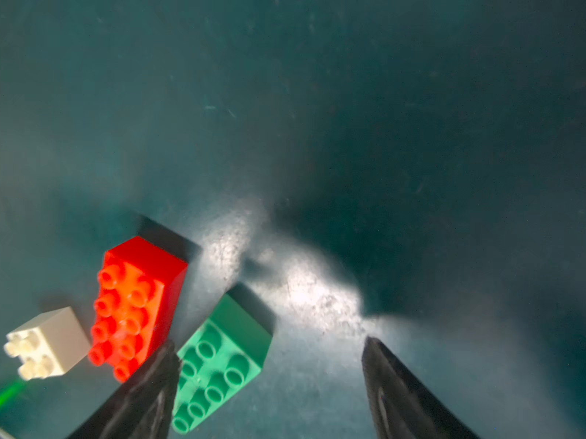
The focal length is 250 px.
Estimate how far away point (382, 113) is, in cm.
9.2
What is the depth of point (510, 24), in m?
0.077
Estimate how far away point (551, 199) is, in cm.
8.4
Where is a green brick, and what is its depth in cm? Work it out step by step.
Position in the image: (223, 354)
Opposite edges: (182, 346), (237, 392)
Span in pixels = sqrt((237 - 182)**2 + (392 - 346)**2) = 72 px
Real span ~ 3.1 cm
Distance from the camera = focal length * real span / span in pixels = 250 * 3.1 / 72 = 10.8 cm
